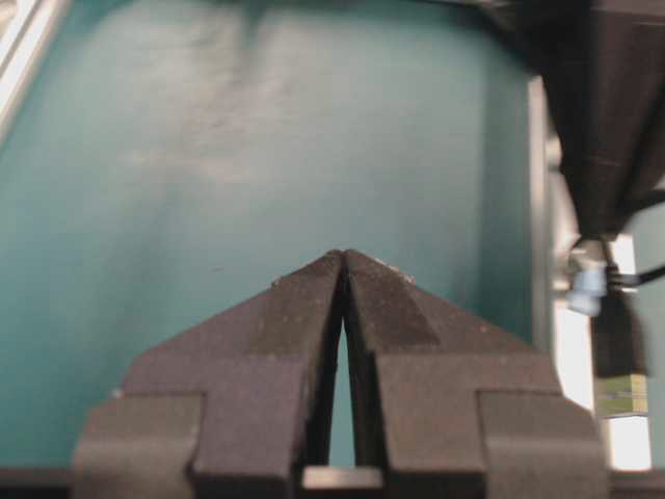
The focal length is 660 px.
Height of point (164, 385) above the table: 0.178m.
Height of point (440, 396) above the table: 0.180m.
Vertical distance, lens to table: 0.241m.
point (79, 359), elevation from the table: 0.000m.
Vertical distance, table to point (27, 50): 0.015m.
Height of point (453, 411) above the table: 0.182m.
